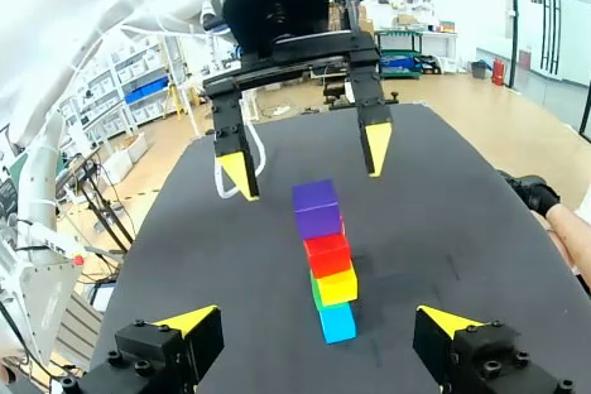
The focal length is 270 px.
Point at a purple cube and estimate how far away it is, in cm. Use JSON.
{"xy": [317, 219], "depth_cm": 18.2}
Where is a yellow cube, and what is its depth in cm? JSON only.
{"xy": [337, 288], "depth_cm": 20.3}
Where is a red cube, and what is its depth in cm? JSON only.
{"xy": [328, 251], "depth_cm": 18.7}
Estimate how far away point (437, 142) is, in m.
0.52
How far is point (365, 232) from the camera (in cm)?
35.6
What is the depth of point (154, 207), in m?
0.46
